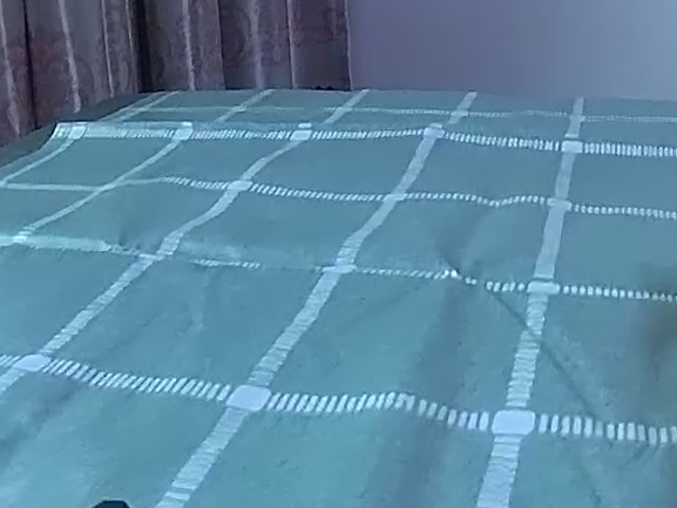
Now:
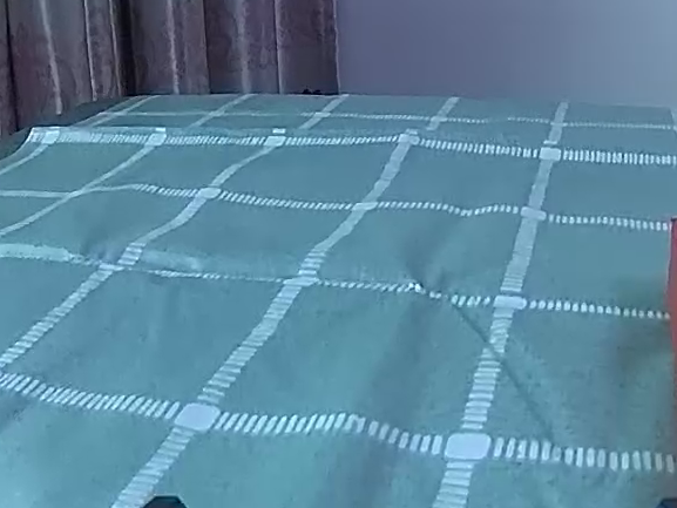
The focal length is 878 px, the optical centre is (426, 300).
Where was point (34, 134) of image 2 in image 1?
[60, 129]
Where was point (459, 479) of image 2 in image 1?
[507, 452]
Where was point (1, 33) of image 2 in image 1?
[19, 31]
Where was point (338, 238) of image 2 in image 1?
[371, 228]
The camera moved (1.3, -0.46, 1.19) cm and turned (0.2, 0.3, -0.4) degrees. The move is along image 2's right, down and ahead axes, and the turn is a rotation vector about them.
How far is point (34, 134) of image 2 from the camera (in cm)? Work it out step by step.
Match in image 1: (60, 129)
Lens distortion: too large to triangulate
Depth ≈ 60.5 cm
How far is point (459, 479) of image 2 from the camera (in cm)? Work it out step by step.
Match in image 1: (507, 452)
Lens distortion: small
Corrected for the turn = (507, 452) rotated by (-0.2, -0.3, 0.4) degrees = (501, 456)
Disparity in x = 501 - 459 = 42 px
Pixels from centre = 501 - 426 = 75 px
Depth = (focal length · move right - pixels from centre · move ahead) / disparity = (878 · 1.3 - 75 · 1.19) / 42 = (1141.4 - 89.25) / 42 = 1052.15 / 42 = 25.1 cm
